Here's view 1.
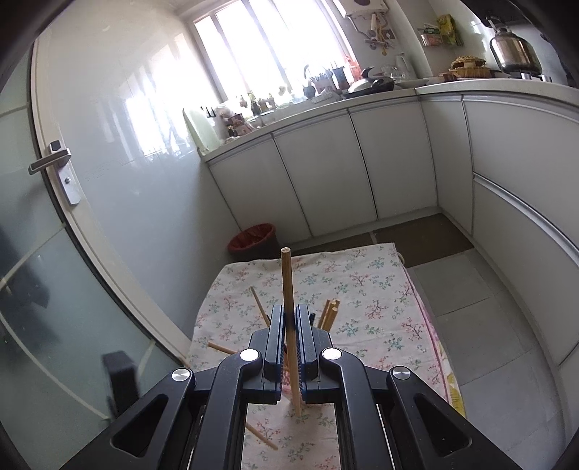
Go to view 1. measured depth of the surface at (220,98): 54.8 in
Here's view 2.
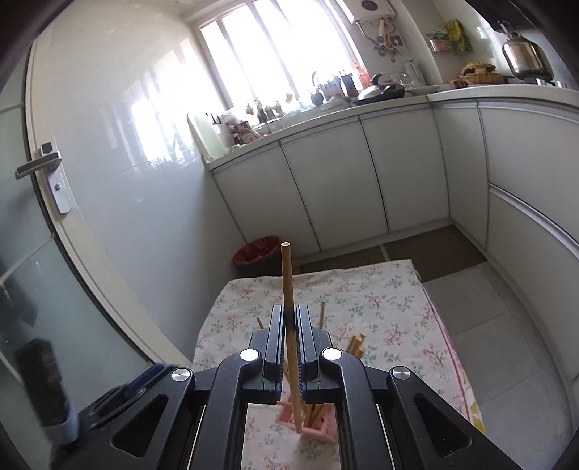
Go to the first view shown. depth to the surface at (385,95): 31.6 in
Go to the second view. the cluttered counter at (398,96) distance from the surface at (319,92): 25.9 in
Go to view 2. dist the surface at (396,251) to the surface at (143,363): 47.4 in
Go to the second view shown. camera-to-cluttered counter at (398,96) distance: 31.7 in
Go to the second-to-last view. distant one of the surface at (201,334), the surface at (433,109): the surface at (433,109)
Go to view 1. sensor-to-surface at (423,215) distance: 45.7 in
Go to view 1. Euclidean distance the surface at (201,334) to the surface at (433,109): 51.0 in
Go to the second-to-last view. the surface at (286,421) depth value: 13.0 in
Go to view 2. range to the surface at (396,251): 44.1 in
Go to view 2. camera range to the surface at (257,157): 39.6 in
